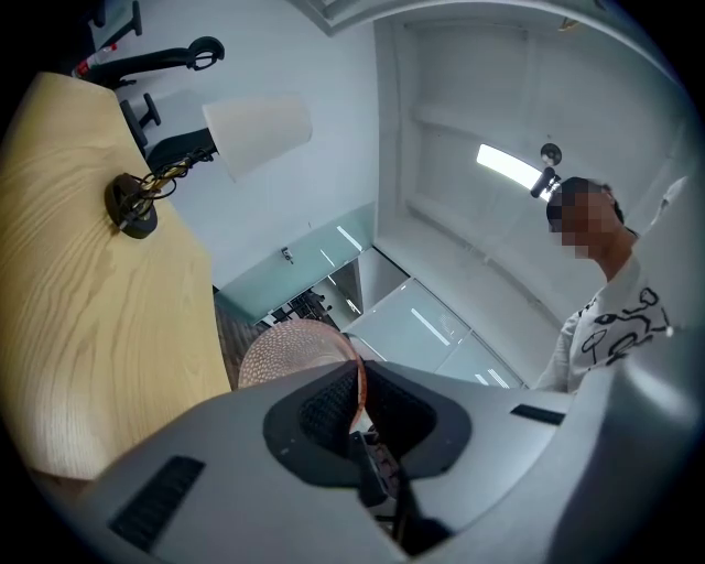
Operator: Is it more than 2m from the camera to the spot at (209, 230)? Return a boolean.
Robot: false
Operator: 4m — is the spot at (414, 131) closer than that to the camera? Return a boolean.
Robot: true
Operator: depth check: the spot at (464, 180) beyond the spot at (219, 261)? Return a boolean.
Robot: true
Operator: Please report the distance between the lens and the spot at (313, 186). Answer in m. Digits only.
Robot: 1.54
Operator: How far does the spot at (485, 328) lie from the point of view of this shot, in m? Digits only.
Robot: 1.85
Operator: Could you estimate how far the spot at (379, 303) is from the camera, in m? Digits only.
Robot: 2.17
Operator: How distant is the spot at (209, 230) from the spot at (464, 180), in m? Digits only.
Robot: 3.13
